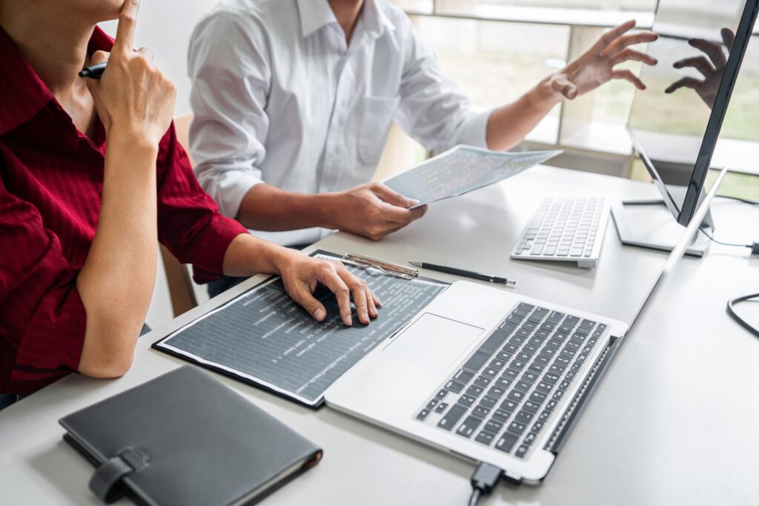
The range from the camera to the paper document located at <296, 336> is 106 centimetres.
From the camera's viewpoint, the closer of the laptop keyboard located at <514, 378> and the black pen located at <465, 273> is the laptop keyboard.
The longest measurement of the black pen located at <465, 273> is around 14 centimetres.
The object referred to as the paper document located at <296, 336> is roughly 33 centimetres long.
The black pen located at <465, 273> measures 1 centimetre across.
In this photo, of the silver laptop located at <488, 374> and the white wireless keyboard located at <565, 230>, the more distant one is the white wireless keyboard.
